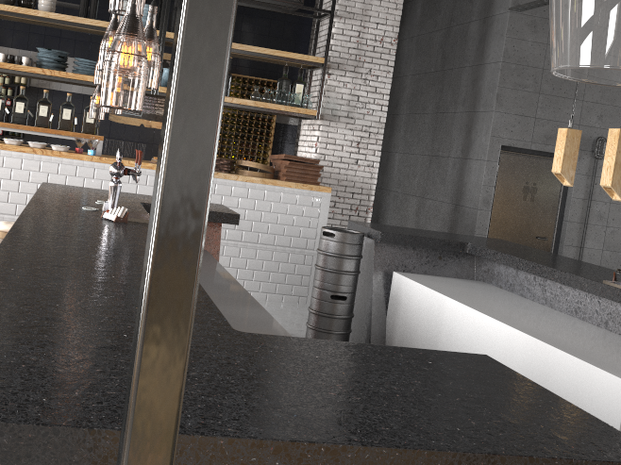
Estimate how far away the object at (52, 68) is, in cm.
921.0
